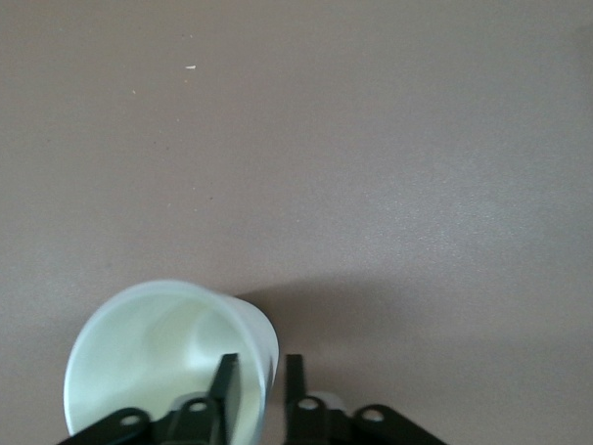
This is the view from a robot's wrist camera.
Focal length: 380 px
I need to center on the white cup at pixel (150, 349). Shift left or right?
Left.
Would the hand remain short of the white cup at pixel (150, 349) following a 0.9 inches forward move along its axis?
No.
